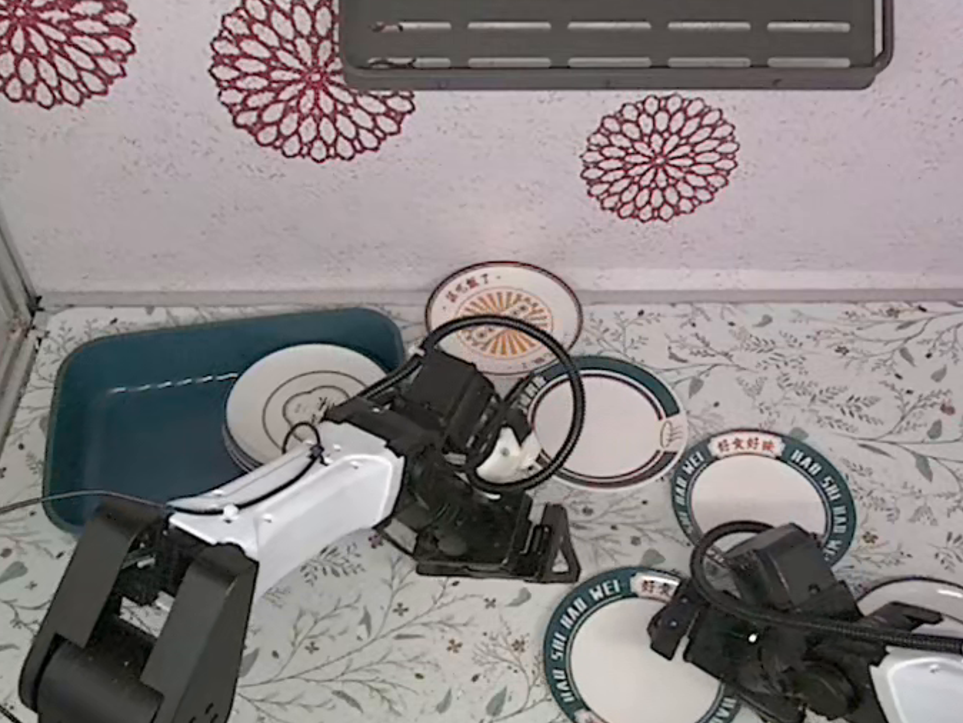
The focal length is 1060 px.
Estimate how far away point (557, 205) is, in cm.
120.3
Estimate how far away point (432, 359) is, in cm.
80.8
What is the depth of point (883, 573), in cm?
101.8
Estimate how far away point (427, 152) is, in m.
1.143
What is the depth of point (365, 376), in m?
1.134
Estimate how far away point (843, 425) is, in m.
1.135
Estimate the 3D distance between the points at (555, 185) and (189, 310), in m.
0.446
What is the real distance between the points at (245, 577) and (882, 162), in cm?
91.7
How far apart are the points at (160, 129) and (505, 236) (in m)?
0.395
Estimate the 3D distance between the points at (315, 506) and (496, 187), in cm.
64.5
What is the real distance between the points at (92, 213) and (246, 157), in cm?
19.1
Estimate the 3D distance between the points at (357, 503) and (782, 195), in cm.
72.5
